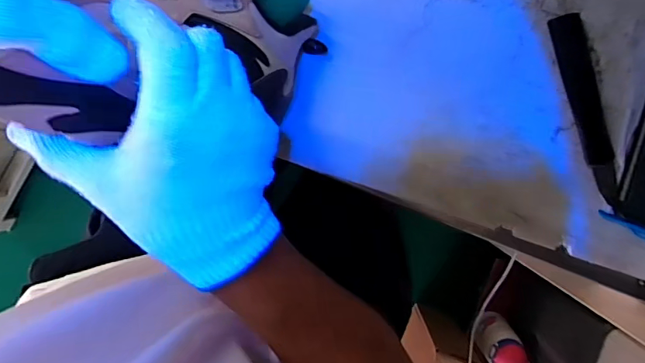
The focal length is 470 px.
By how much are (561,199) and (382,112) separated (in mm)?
178

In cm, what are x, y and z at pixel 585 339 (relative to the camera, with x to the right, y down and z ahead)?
(41.4, 24.9, 71.0)

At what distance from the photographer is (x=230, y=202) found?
0.927ft

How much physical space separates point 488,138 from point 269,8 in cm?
21.6

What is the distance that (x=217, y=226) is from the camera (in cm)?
28.1

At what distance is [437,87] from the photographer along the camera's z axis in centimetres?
40.3

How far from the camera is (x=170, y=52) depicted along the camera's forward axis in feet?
0.787

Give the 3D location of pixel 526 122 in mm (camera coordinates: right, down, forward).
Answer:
(181, -53, 400)

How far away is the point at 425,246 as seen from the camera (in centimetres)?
108.0

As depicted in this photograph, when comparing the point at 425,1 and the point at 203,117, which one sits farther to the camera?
the point at 425,1

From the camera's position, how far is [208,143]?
0.851 ft

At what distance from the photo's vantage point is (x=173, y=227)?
0.273m

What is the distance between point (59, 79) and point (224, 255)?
13.0 centimetres

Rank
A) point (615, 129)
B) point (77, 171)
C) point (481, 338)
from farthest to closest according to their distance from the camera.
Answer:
point (481, 338), point (615, 129), point (77, 171)

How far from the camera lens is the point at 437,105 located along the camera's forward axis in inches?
15.91

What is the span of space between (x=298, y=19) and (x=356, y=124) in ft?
0.331

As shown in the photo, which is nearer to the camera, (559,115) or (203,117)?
(203,117)

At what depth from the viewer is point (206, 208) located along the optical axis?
0.274 meters

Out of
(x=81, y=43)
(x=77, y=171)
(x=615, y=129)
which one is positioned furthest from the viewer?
(x=615, y=129)

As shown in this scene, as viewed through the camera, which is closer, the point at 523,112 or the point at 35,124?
the point at 35,124

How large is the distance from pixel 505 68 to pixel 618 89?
0.103m

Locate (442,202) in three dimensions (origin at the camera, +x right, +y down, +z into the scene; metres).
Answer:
(0.104, 0.018, 0.398)

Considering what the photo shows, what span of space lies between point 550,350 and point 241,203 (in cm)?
76.8
